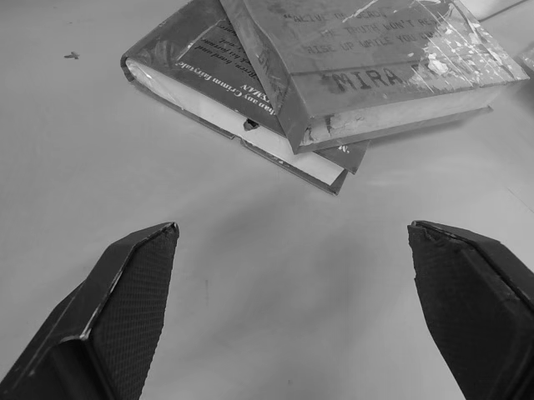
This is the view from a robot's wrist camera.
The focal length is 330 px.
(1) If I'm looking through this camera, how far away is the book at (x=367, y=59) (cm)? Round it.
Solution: Roughly 18 cm.
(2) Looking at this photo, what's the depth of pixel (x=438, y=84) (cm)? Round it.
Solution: Roughly 19 cm.
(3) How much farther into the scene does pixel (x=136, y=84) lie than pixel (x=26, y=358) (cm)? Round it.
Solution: Roughly 14 cm.
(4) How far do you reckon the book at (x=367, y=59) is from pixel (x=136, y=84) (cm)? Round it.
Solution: Roughly 13 cm.
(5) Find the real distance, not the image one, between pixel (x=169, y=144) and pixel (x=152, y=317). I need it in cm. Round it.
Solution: Roughly 12 cm.
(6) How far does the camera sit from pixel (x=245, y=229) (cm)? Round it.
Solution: Roughly 16 cm.
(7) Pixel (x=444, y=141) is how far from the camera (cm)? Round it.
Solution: Roughly 23 cm.
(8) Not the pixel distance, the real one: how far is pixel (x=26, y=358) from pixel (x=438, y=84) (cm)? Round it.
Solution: Roughly 21 cm.
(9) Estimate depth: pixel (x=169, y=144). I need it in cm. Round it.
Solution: Roughly 18 cm.
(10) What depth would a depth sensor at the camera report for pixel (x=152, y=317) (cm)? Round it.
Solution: Roughly 8 cm.
